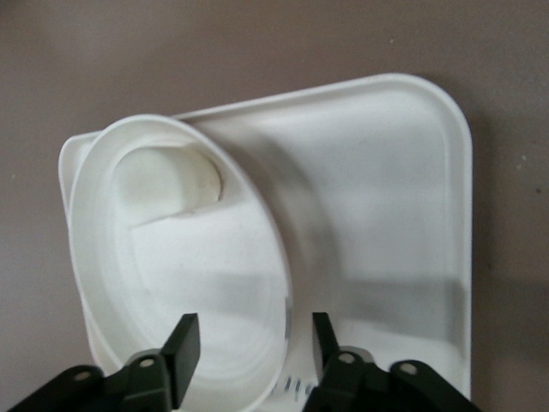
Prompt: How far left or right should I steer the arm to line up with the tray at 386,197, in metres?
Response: 0.063 metres to the right

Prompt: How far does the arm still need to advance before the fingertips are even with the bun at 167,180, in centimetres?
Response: 2.4 centimetres

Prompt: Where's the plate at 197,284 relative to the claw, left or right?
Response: left

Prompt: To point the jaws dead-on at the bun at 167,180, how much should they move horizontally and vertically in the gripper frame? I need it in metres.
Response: 0.048 metres to the left and 0.072 metres up

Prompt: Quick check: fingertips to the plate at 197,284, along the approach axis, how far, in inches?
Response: 2.9 inches

